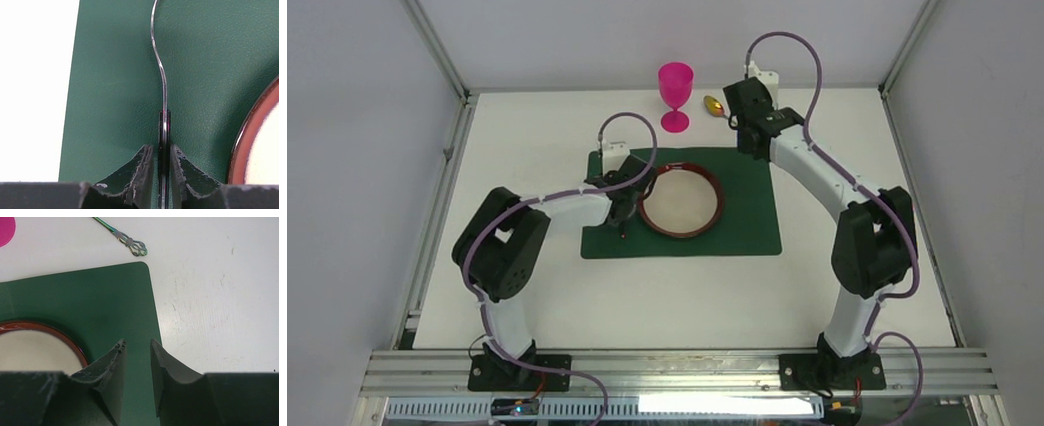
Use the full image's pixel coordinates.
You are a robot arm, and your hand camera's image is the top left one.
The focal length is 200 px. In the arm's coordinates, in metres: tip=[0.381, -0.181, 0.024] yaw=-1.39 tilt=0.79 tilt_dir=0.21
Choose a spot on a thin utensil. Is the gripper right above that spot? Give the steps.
Thin utensil: at (162, 77)
Going straight down, the gripper lands at: (161, 148)
Error right in the image ≈ 0.001 m
Error up in the image ≈ 0.054 m
Image right, in the arm's axes = (cos(yaw), sin(yaw)) = (cos(-1.39), sin(-1.39)) = (0.180, -0.984)
Image up, in the arm's axes = (-sin(yaw), cos(yaw)) = (0.984, 0.180)
Move = error right × image right + error up × image up = 0.001 × (0.180, -0.984) + 0.054 × (0.984, 0.180) = (0.053, 0.009) m
Goal = tip + move = (0.381, -0.181) + (0.053, 0.009) = (0.434, -0.172) m
Length of the move = √(0.053² + 0.009²) = 0.054 m
Lined up (within 0.02 m)? 0.054 ≥ 0.02, so no
